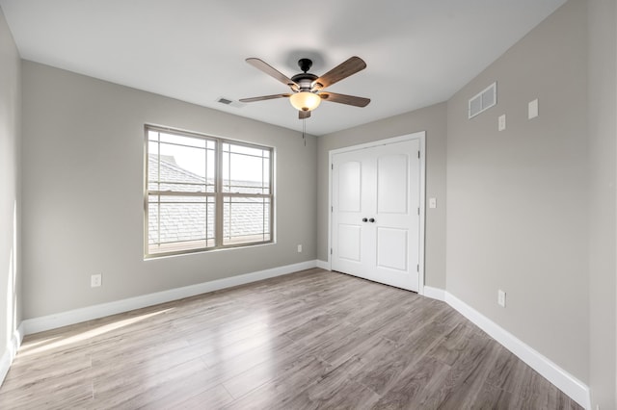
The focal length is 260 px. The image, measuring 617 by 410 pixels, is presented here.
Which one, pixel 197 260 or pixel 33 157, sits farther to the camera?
pixel 197 260

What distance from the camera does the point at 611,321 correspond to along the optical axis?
49.8 inches

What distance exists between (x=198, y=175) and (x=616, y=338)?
12.8 ft

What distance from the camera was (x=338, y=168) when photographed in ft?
15.1

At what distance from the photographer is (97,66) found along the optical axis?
2.49 m

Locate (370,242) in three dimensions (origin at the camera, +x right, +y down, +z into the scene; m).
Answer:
(0.99, 0.59, 4.16)

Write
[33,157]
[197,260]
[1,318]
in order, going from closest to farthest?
[1,318] → [33,157] → [197,260]

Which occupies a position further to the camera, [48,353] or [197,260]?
[197,260]

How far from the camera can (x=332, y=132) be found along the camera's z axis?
4.72m

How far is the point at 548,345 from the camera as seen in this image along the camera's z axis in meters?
1.85

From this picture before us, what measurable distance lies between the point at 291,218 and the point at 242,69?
8.52 feet

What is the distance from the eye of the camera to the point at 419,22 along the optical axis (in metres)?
1.86

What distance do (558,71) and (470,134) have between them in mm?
1035

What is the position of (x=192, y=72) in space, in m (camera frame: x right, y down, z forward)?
(-1.15, -1.31, 2.59)

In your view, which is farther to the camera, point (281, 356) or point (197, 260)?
point (197, 260)

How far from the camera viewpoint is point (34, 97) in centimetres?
240

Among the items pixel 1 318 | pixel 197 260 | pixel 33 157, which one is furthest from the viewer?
pixel 197 260

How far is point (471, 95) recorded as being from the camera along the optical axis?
9.00 feet

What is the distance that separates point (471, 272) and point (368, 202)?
1782 millimetres

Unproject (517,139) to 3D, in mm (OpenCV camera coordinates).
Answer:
(1700, -538, 2135)

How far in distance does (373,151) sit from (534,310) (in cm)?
278

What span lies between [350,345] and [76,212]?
2922mm

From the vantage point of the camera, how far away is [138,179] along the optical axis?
299 centimetres
